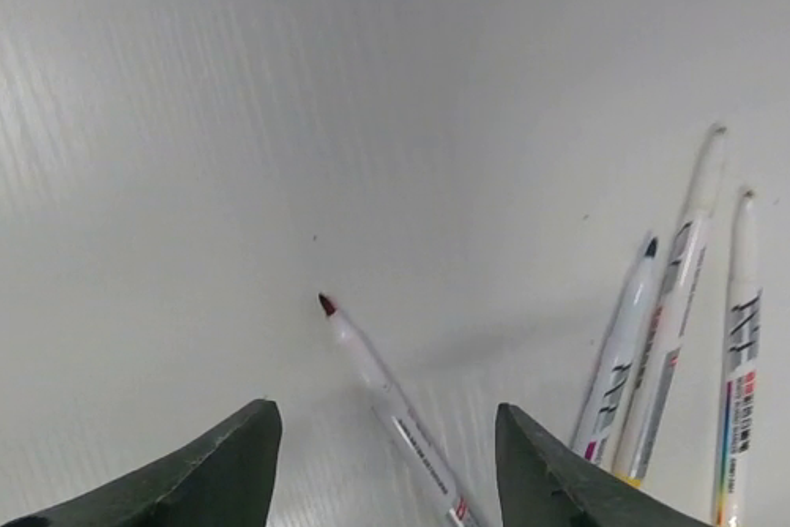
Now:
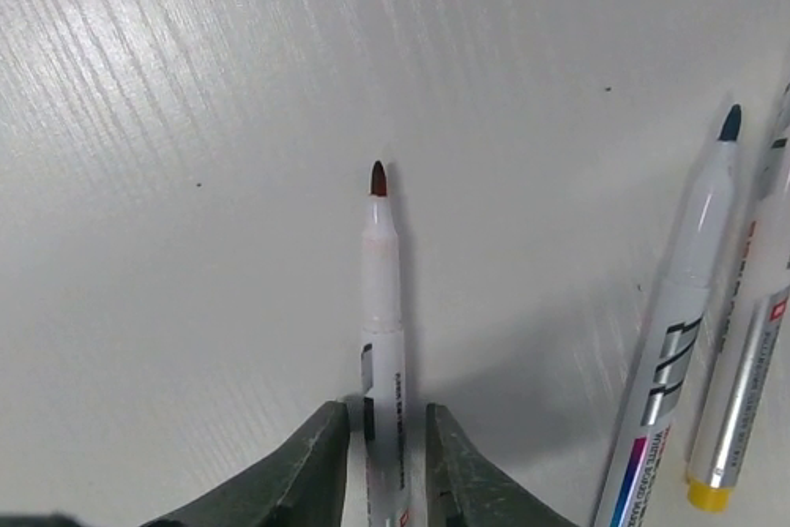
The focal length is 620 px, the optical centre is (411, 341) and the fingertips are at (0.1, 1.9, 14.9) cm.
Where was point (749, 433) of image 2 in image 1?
[654, 441]
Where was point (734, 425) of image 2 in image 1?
[645, 435]
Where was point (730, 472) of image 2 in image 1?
[642, 467]
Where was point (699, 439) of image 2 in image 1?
[622, 446]
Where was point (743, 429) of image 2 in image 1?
[651, 439]
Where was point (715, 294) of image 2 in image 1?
[638, 349]
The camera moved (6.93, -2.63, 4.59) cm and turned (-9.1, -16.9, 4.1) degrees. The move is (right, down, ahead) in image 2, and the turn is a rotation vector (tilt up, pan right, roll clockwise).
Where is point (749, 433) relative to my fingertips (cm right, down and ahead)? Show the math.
Match in image 1: (654, 441)
Lens distortion: small
With the camera's turn undone = (654, 441) rotated by (9.1, 16.9, -4.1) degrees = (900, 322)
Shift in x = 900 - 749 = 151 px
Pixels from centre = 900 - 411 = 489 px
Depth = (focal length * move right - pixels from centre * move ahead) / shift = (620 * 6.93 - 489 * 4.59) / 151 = (4296.6 - 2244.51) / 151 = 2052.09 / 151 = 13.6 cm
Right of the camera = (x - centre x) * depth / focal length = (749 - 411) * 13.6 / 620 = 7.4 cm
Down from the camera = (y - centre y) * depth / focal length = (433 - 341) * 13.6 / 620 = 2.0 cm
From the fingertips = (right, down, depth) - fingertips = (7.4, 2.0, 13.6) - (0.1, 1.9, 14.9) = (7.3, 0.1, -1.3) cm
Would the fingertips close on that exact spot? no
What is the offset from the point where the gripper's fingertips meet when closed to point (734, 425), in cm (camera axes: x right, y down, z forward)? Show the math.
Match in image 1: (645, 435)
Lens distortion: small
With the camera's turn undone = (645, 435) rotated by (9.1, 16.9, -4.1) degrees = (888, 316)
Shift in x = 888 - 734 = 154 px
Pixels from centre = 888 - 411 = 477 px
Depth = (focal length * move right - pixels from centre * move ahead) / shift = (620 * 6.93 - 477 * 4.59) / 154 = (4296.6 - 2189.43) / 154 = 2107.17 / 154 = 13.7 cm
Right of the camera = (x - centre x) * depth / focal length = (734 - 411) * 13.7 / 620 = 7.1 cm
Down from the camera = (y - centre y) * depth / focal length = (425 - 341) * 13.7 / 620 = 1.9 cm
From the fingertips = (right, down, depth) - fingertips = (7.1, 1.9, 13.7) - (0.1, 1.9, 14.9) = (7.0, 0.0, -1.2) cm
Would the fingertips close on that exact spot? no
